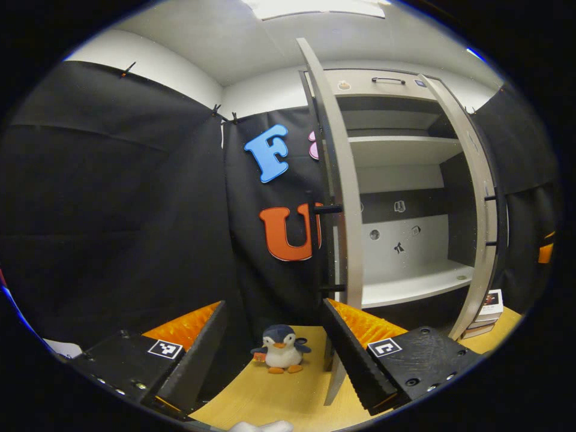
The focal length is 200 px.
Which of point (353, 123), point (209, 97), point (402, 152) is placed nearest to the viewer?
point (402, 152)

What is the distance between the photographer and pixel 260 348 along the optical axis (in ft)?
1.70

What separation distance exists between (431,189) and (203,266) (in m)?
1.05

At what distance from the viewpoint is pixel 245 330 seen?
97.2 centimetres

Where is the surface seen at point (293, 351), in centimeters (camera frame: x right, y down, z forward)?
(3.1, 51.6, 49.5)

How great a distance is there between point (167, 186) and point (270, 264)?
696 millimetres

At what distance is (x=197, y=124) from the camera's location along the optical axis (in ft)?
2.79

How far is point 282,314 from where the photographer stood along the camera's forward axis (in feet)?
3.27

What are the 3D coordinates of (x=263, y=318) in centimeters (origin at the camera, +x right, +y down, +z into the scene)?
(-13.7, 71.4, 101.2)

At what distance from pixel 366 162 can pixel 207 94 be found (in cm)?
184.0

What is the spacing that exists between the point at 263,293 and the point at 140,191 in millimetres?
872

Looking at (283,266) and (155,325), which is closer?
(155,325)

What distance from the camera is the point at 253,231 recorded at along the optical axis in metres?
1.04

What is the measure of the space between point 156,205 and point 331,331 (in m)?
0.77

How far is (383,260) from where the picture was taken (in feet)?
2.01

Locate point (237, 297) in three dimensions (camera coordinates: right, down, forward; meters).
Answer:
(-0.283, 0.534, 0.979)

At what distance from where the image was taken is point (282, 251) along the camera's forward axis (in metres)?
1.01

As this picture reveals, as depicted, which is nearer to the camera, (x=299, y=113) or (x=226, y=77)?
(x=299, y=113)

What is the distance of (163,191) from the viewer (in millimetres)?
666

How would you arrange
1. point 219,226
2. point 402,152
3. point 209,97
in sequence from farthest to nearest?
point 209,97 > point 219,226 > point 402,152

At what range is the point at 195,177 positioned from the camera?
0.84 meters

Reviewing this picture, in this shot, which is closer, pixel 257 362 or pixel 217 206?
pixel 257 362

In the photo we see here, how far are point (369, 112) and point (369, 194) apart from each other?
32.0cm
